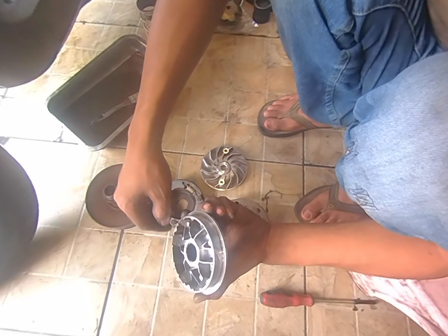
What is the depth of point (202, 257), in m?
0.288
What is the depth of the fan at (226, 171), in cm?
54.4
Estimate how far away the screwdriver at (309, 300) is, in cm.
44.5
